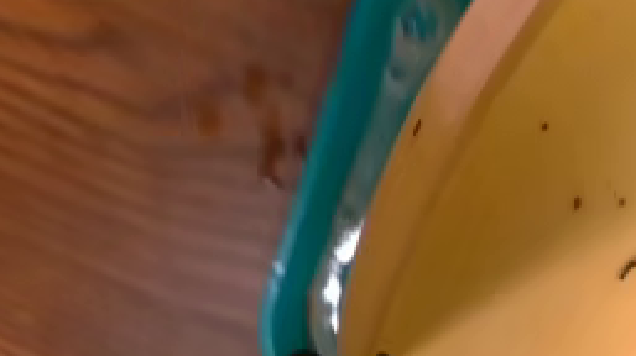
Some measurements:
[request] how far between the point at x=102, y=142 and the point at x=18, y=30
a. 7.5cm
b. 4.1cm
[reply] b. 4.1cm
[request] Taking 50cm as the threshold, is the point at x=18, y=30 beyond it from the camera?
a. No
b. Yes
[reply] a. No
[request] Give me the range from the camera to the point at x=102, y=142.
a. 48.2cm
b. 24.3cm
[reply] b. 24.3cm
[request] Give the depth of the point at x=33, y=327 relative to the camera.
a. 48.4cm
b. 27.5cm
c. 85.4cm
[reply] b. 27.5cm
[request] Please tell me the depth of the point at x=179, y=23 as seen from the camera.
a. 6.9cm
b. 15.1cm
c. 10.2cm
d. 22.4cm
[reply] d. 22.4cm
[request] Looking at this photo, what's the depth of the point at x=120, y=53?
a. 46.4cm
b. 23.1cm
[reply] b. 23.1cm
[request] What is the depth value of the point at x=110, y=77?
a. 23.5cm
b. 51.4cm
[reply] a. 23.5cm
